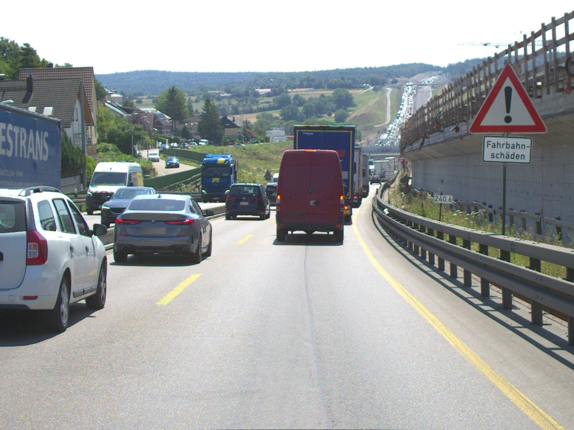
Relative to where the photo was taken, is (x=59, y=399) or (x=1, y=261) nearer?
(x=59, y=399)

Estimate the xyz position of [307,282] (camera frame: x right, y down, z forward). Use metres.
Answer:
(0.33, 1.11, 20.33)

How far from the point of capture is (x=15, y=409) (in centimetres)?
868

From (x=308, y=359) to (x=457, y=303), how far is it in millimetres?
6340

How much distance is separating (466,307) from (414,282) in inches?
169

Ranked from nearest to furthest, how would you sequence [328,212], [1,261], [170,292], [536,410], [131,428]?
[131,428], [536,410], [1,261], [170,292], [328,212]

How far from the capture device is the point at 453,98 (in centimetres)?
5455

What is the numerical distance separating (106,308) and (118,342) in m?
2.71

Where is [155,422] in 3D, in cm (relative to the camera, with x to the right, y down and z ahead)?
(-87, 137, 816)

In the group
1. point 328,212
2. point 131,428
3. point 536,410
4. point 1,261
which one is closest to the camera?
point 131,428

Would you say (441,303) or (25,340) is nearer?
(25,340)

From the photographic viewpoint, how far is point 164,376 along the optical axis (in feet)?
33.5

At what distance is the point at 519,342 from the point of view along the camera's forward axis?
42.6 feet

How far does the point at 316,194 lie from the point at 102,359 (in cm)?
2323

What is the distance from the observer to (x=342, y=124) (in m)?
51.2

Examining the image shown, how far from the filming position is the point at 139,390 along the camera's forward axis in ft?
31.3

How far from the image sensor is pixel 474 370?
10748 millimetres

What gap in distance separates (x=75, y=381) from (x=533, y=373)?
3890 millimetres

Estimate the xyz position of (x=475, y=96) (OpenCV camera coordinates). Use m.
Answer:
(7.23, -4.49, 46.94)

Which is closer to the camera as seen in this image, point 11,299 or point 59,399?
point 59,399

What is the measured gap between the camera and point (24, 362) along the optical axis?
35.5ft

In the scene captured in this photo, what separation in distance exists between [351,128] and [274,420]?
142ft

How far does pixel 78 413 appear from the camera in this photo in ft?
28.1
